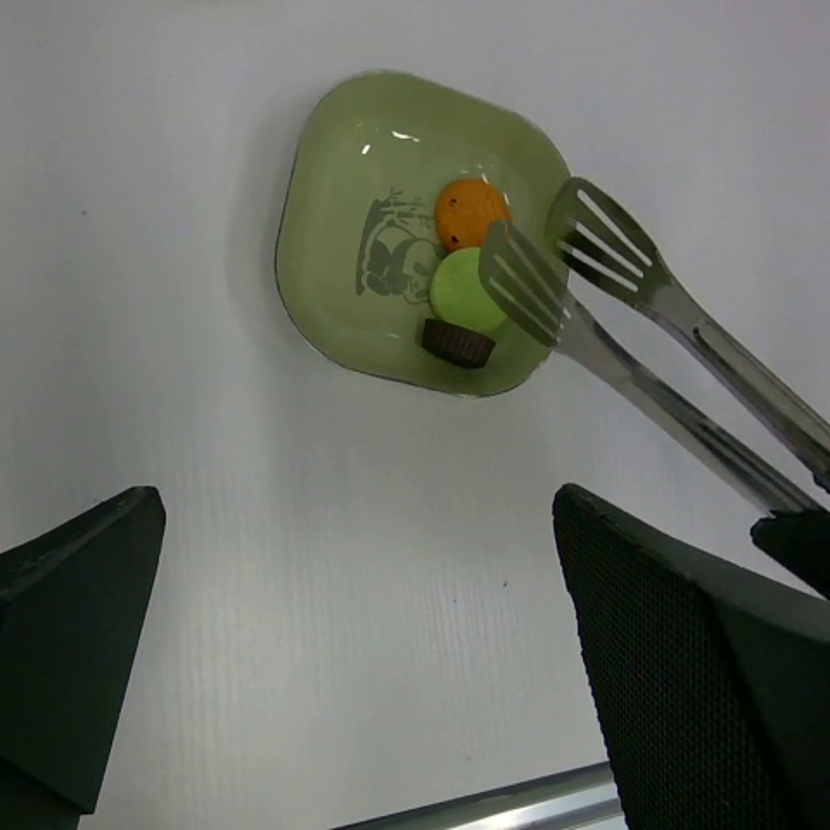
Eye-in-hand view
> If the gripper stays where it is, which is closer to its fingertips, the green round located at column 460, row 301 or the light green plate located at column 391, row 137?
The green round
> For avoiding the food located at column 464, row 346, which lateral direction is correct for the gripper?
Left
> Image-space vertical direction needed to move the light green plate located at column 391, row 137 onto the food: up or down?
Down
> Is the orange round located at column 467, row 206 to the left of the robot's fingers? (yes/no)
No
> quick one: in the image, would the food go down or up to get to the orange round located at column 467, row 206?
Up
